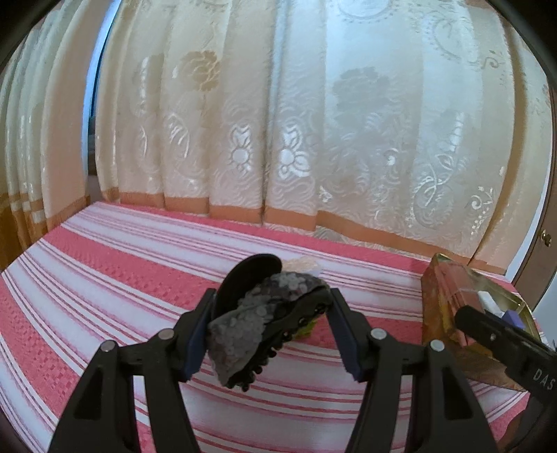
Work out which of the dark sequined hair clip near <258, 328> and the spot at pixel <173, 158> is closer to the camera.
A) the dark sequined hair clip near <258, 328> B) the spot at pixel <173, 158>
A)

